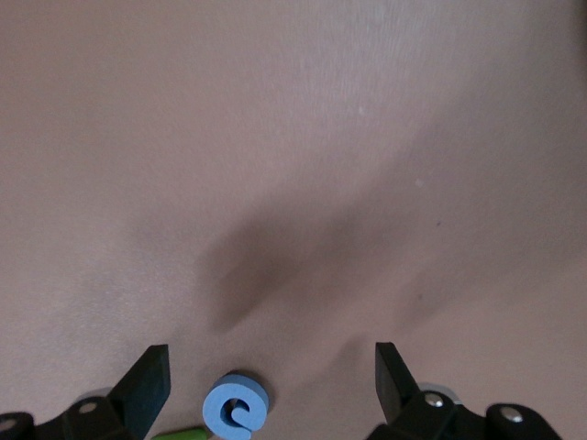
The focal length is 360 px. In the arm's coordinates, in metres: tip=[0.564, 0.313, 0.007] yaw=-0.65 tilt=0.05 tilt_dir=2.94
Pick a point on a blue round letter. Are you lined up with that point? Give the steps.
Blue round letter: at (237, 406)
Going straight down, the gripper lands at: (275, 336)
Error right in the picture ≈ -0.020 m
Error up in the picture ≈ -0.035 m
Picture right, in the arm's axes = (cos(yaw), sin(yaw)) = (cos(-0.65), sin(-0.65)) = (0.796, -0.605)
Picture up, in the arm's axes = (-sin(yaw), cos(yaw)) = (0.605, 0.796)
Move = error right · picture right + error up · picture up = -0.020 · (0.796, -0.605) + (-0.035) · (0.605, 0.796) = (-0.037, -0.016) m
Target = tip + move = (0.564, 0.313) + (-0.037, -0.016) = (0.527, 0.297) m
Distance to move = √((-0.037)² + (-0.016)²) = 0.040 m
Lined up (within 0.02 m)? 0.040 ≥ 0.02, so no
